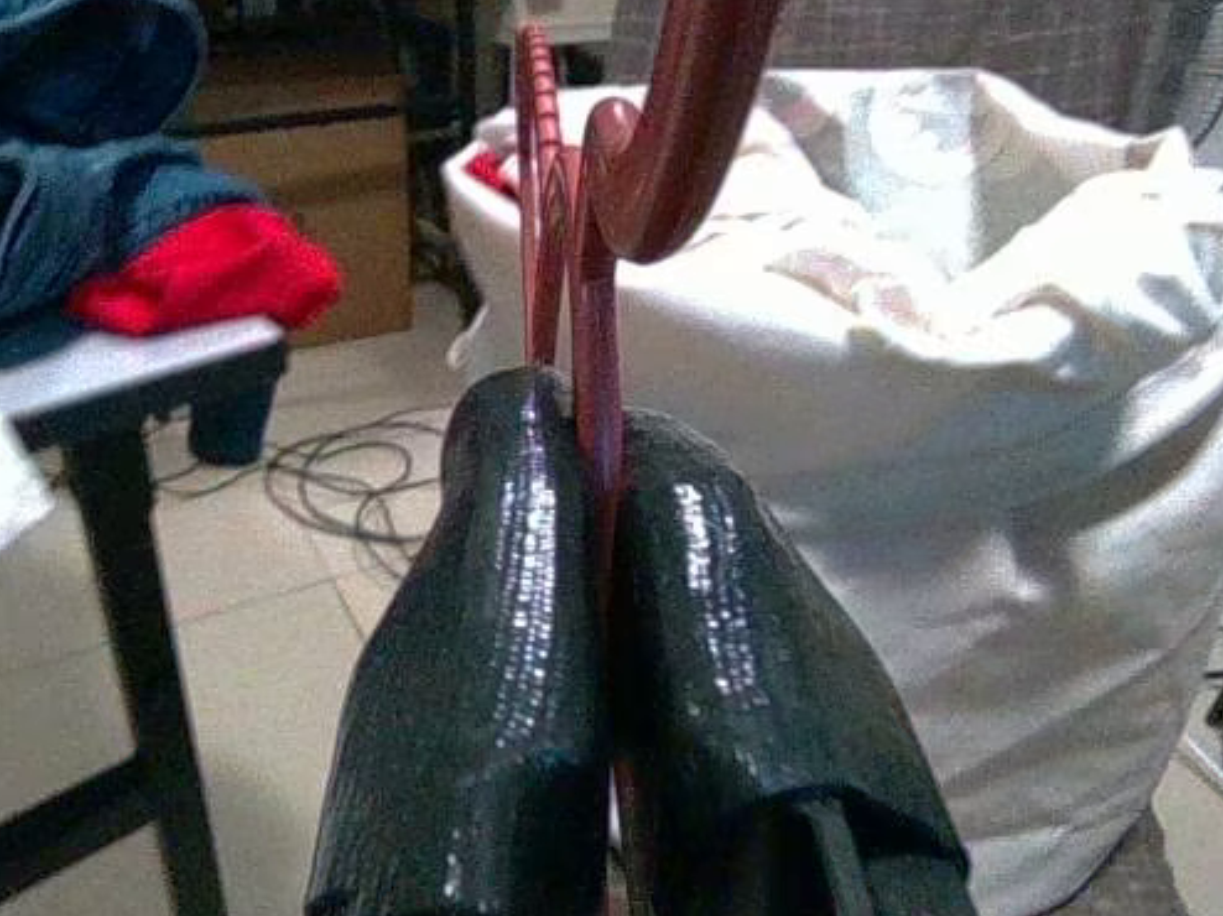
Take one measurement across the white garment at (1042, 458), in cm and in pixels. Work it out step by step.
Actual size ≈ 43.6 cm
Edge pixels: (779, 71), (1197, 685)
Size in pixels = sqrt((1197 - 779)^2 + (685 - 71)^2) = 743 px
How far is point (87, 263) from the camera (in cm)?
35.9
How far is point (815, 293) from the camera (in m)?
0.375
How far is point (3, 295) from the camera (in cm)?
32.8
